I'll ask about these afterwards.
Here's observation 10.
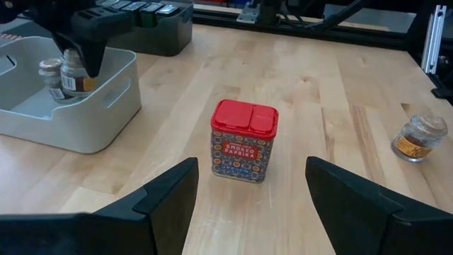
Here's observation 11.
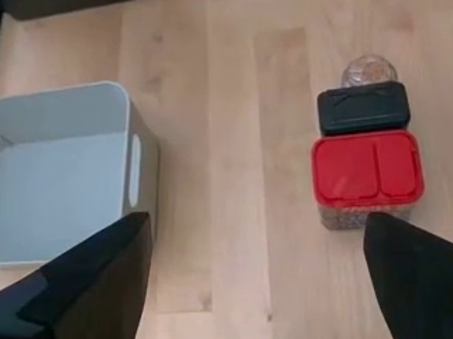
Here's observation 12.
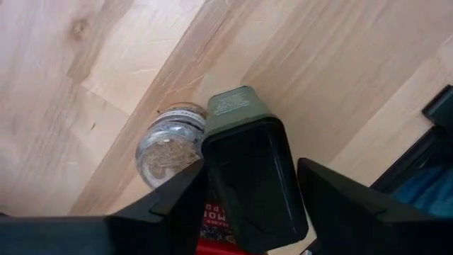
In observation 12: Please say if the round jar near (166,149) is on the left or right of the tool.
Left, I think.

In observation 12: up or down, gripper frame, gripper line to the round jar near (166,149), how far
Shift 0.9 cm up to line up.

